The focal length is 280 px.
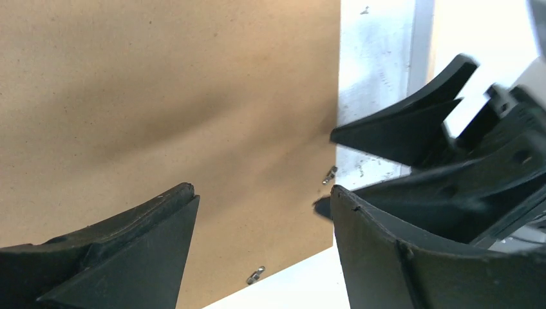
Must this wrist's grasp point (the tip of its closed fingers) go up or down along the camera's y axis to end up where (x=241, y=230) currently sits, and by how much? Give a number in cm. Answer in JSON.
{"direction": "down", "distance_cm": 5.0}

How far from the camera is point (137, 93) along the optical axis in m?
0.180

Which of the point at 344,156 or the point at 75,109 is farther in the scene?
the point at 344,156

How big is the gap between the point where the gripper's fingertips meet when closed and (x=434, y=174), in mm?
96

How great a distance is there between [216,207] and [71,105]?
126 mm

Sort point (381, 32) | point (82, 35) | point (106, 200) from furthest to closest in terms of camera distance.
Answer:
point (381, 32) → point (106, 200) → point (82, 35)

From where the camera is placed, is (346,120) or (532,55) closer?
(346,120)

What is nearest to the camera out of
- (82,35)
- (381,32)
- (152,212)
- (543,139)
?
(152,212)

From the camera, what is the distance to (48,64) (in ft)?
0.503

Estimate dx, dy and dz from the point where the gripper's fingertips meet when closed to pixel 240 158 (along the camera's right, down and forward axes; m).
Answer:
(-0.021, -0.017, 0.084)

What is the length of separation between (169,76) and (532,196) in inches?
8.17

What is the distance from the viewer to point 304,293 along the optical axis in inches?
13.31

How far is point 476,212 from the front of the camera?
144 mm

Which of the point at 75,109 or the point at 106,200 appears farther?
the point at 106,200

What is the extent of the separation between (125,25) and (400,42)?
0.257m

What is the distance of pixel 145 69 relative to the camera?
178 mm

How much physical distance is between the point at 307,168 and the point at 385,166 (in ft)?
0.401

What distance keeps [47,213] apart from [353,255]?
0.187 meters

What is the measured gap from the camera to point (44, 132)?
16.2 centimetres

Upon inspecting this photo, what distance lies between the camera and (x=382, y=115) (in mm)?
234

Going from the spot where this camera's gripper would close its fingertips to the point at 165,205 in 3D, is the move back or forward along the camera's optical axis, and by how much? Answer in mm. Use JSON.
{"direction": "back", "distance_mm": 41}

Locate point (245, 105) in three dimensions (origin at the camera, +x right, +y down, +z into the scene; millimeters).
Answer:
(-20, -41, 221)

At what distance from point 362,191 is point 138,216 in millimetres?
128

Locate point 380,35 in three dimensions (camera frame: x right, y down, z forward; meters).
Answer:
(0.108, -0.121, 0.272)

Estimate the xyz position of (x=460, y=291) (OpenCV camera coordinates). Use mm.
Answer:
(35, 24, 50)

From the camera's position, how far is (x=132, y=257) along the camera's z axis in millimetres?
84

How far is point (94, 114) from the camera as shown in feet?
0.564
